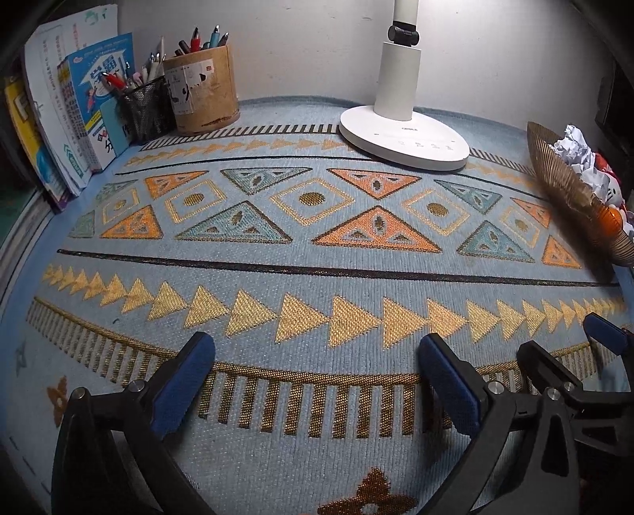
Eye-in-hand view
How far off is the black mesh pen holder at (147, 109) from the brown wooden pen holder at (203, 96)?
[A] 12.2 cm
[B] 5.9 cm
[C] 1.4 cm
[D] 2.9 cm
[A]
